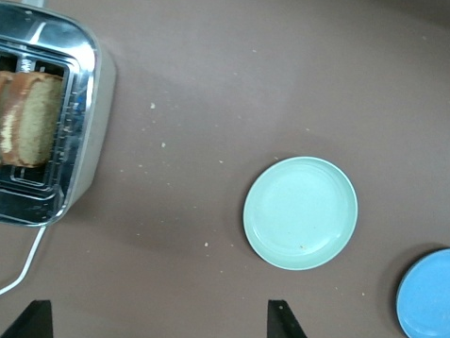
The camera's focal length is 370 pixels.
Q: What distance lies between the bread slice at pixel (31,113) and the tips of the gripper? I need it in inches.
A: 11.7 in.
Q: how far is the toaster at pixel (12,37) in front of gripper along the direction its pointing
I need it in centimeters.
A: 24.3 cm.
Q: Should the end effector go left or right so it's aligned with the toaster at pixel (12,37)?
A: Left.
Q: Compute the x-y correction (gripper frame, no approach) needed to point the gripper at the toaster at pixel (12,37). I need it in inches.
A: Left 6.9 in, up 7.2 in.
